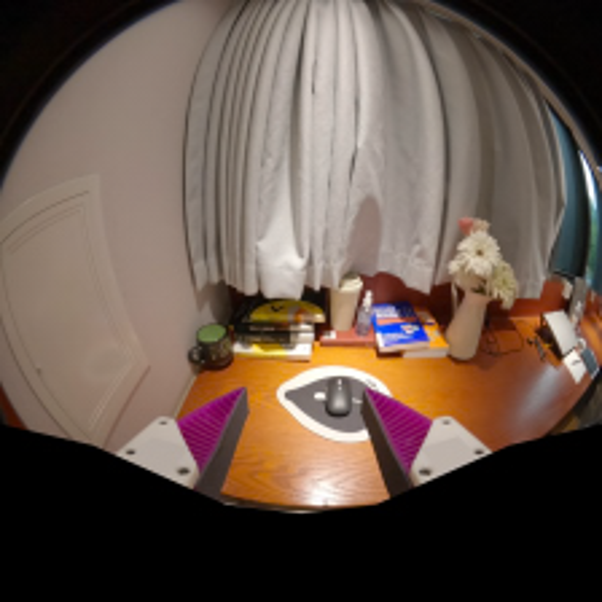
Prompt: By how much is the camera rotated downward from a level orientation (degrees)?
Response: 30

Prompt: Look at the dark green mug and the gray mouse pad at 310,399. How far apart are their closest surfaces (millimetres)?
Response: 165

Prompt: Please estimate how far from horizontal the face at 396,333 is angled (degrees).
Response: 8

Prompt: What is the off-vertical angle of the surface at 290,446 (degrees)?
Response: 90

